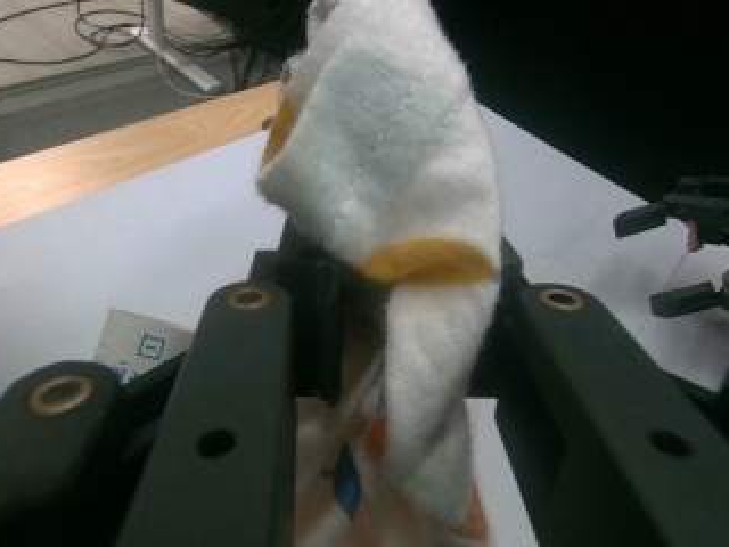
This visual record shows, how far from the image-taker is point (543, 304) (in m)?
0.08

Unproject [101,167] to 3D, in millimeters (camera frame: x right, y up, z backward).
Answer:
(-243, 98, -445)

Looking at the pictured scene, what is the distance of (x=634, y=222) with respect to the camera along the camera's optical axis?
0.43 m

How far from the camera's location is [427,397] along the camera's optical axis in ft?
0.25

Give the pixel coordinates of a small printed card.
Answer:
(135, 343)

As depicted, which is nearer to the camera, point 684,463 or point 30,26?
point 684,463

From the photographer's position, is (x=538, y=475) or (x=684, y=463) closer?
(x=684, y=463)

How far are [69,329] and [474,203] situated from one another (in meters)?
0.31

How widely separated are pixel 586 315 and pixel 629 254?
49.2 cm

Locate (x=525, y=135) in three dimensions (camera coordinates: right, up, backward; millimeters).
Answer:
(206, 178, -644)

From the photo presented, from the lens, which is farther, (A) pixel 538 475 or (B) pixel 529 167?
(B) pixel 529 167

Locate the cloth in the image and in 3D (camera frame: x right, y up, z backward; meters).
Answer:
(386, 147), at (0.003, 0.020, -0.079)

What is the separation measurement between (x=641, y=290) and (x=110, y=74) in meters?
1.93

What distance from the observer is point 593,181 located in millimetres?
599

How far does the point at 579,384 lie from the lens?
63 mm

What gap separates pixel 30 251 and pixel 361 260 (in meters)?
0.35

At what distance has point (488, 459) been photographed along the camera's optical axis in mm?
317

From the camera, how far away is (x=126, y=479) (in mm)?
62

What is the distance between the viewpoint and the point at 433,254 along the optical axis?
0.08 metres
